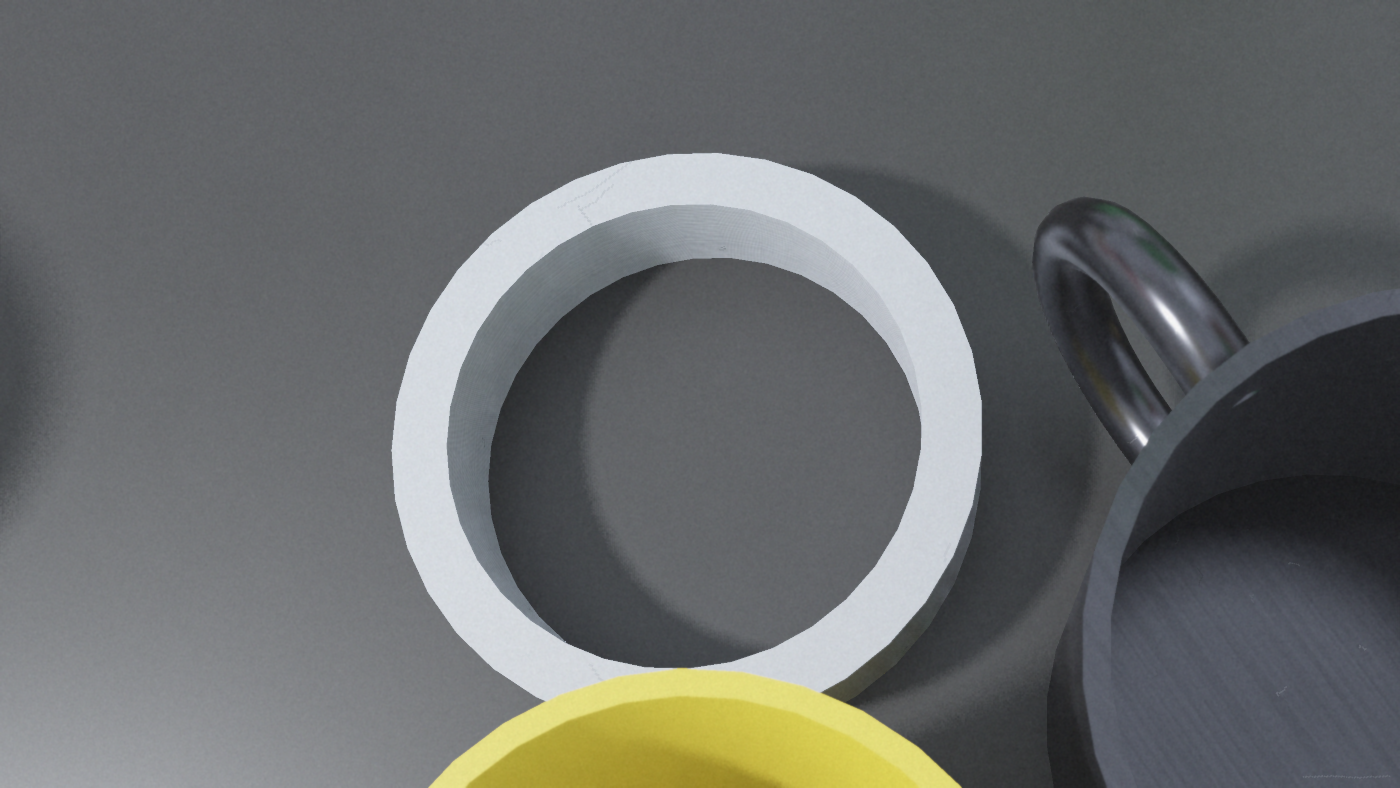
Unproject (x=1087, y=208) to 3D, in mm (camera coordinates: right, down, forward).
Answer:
(51, -24, 210)

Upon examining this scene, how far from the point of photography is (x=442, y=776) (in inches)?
7.06

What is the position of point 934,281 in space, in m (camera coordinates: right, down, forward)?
(0.037, -0.018, 0.254)

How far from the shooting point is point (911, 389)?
0.27 meters

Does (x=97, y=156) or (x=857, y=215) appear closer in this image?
(x=857, y=215)

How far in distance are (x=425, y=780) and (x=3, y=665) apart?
0.268ft

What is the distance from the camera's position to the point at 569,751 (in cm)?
18.8

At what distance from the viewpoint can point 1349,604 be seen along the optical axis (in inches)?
9.83

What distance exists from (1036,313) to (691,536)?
0.07 meters

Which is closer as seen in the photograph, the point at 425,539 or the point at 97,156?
the point at 425,539

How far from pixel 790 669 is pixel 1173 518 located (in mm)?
68

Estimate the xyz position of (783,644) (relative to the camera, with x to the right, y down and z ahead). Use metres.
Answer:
(0.013, 0.038, 0.242)

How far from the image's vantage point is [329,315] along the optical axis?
0.972 ft

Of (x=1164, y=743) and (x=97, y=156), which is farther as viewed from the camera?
(x=97, y=156)

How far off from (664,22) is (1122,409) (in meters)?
0.12

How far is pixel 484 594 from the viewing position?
251 mm

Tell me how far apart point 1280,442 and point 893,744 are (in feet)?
0.30

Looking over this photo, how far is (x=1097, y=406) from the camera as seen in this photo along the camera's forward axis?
246 mm

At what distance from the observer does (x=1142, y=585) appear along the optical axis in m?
0.26

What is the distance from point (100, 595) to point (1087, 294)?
0.18 metres

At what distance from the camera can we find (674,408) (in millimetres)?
281
